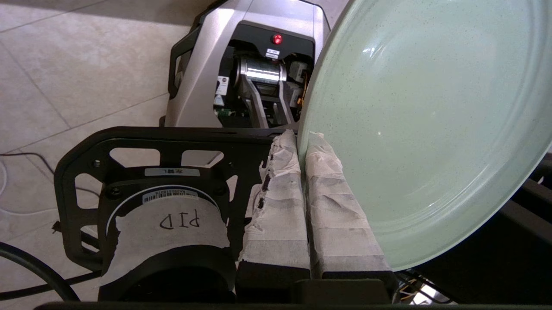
Question: please estimate depth for the spot at (105,52)
(in centimetres)
Answer: approximately 90.9cm

Question: How far is the spot at (121,172) from me, looking through this camera (centimetres)?
Answer: approximately 20.6cm

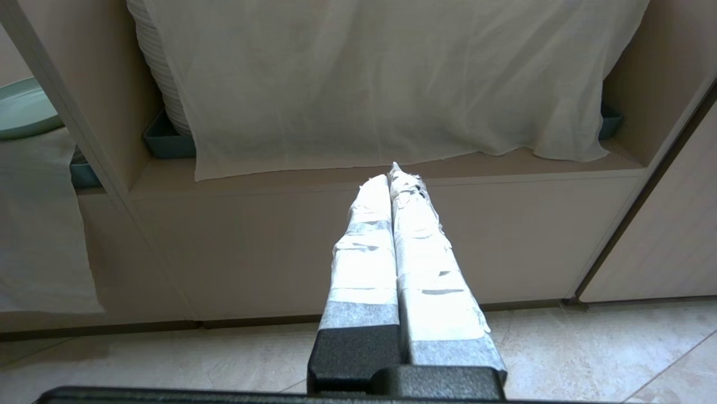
Question: please estimate depth for the spot at (256,32)
(in centimetres)
Answer: approximately 49.5cm

Question: How far is the spot at (135,303) from me, looking through this camera (centimetres)?
Answer: approximately 73.1cm

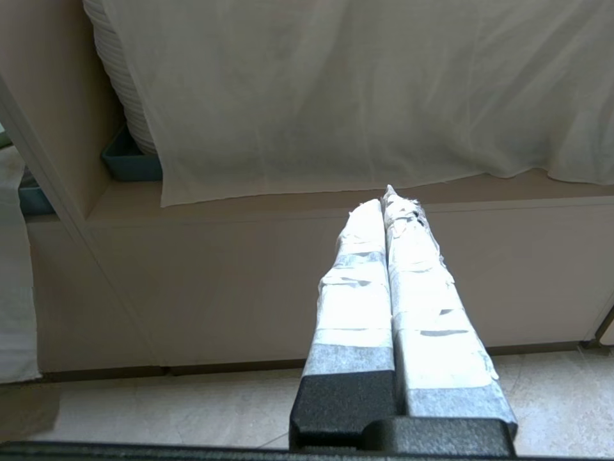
Question: please estimate depth for the spot at (467,159)
(in centimetres)
Answer: approximately 57.3cm

Question: How far is the spot at (229,55) from me, looking through this camera (centimetres)?
Answer: approximately 52.2cm

